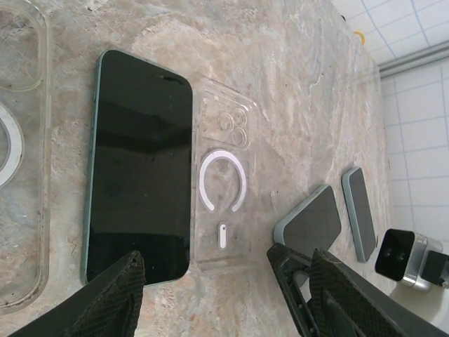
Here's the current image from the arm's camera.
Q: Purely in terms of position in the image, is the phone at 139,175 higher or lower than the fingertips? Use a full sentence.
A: In the image, the phone at 139,175 appears higher than the fingertips.
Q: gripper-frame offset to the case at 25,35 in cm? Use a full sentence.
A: The end effector reaches the case at 25,35 with its fingertips after moving 10.7 centimetres to the left, 7.0 centimetres up and 9.2 centimetres forward.
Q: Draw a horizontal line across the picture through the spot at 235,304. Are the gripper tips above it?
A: Yes.
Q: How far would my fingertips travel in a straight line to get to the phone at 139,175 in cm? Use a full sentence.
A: From the end effector fingertips to the phone at 139,175 it is 10.0 centimetres.
